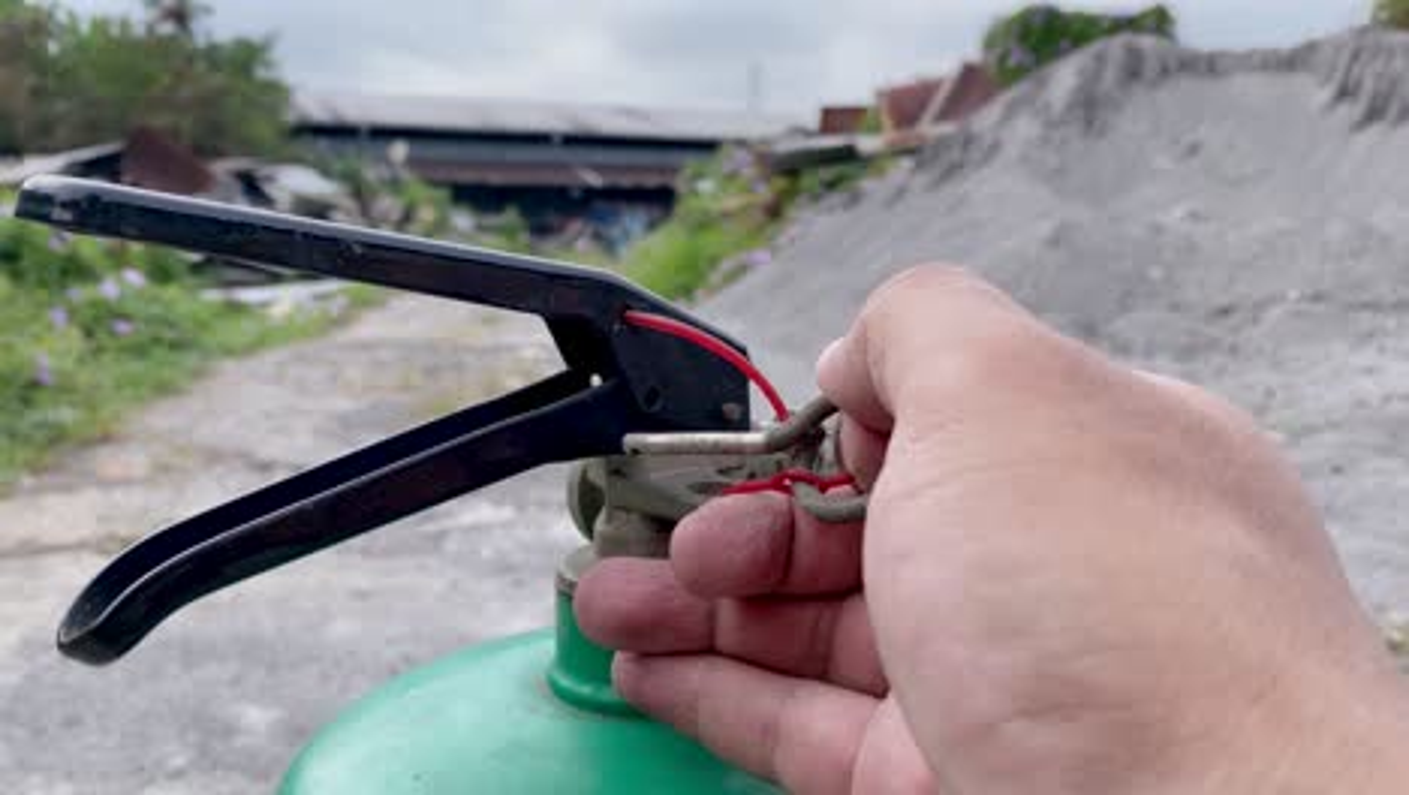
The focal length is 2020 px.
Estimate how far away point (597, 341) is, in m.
0.41
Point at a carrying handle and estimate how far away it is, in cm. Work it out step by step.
Location: (341, 504)
Edge pixels: (58, 636), (618, 389)
Apparent span = √((618 - 58)² + (636 - 389)²) = 612 px
True span ≈ 12.4 cm
Distance from the camera = focal length · true span / apparent span = 2020 · 12.4 / 612 = 40.9 cm
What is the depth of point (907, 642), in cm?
39.8
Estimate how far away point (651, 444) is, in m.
0.41
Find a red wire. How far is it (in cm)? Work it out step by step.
Location: (757, 380)
Edge pixels: (639, 311), (823, 492)
Apparent span = √((823 - 639)² + (492 - 311)²) = 258 px
True span ≈ 5.3 cm
Distance from the camera = focal length · true span / apparent span = 2020 · 5.3 / 258 = 41.5 cm
